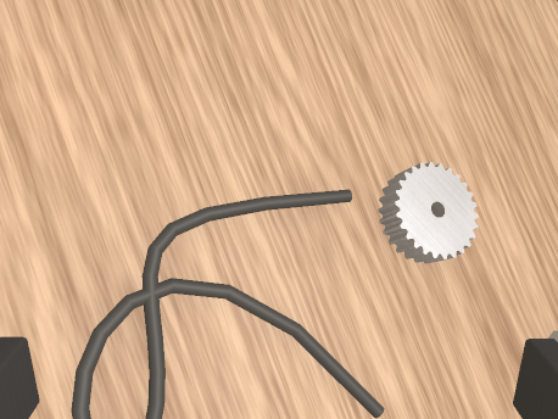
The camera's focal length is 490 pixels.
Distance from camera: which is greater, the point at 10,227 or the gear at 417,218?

That would be the gear at 417,218.

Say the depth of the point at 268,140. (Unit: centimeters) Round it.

Around 19 cm.

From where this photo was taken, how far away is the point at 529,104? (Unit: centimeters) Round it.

The depth is 25 cm.

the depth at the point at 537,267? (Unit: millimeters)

230 mm.

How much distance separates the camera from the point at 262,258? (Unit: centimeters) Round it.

It's roughly 18 cm from the lens.

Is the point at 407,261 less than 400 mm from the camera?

yes

